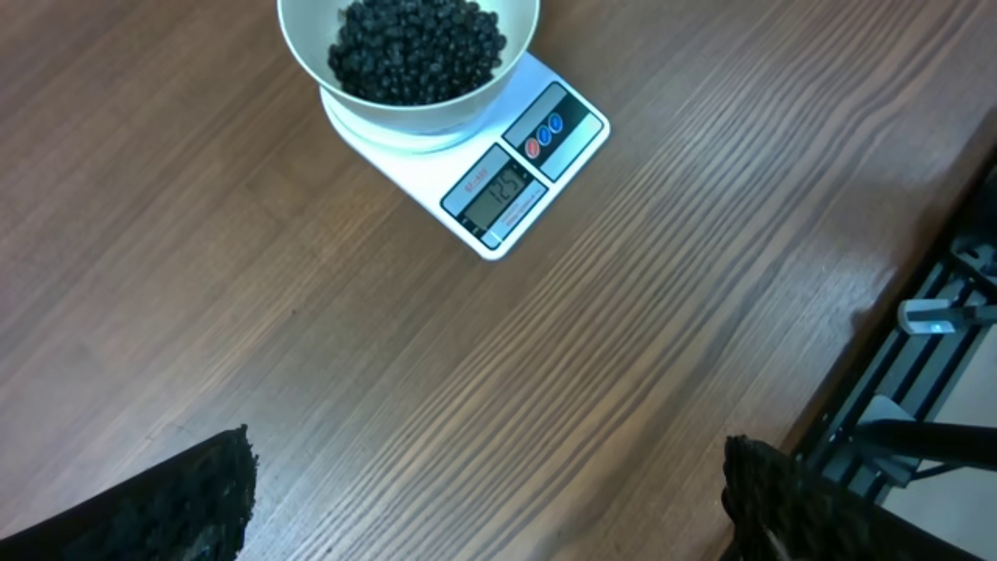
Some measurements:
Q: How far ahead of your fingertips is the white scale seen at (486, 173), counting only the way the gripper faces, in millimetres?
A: about 310 millimetres
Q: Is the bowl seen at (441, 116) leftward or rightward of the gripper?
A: left
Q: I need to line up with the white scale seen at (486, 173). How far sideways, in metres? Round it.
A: left: 0.01 metres
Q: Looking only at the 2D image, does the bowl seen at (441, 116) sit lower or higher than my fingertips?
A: higher
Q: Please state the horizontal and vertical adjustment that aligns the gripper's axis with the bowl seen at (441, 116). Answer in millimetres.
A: left: 37 millimetres and up: 26 millimetres
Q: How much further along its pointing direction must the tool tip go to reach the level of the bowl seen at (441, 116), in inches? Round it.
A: about 10 inches
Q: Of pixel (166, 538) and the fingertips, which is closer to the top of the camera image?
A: the fingertips
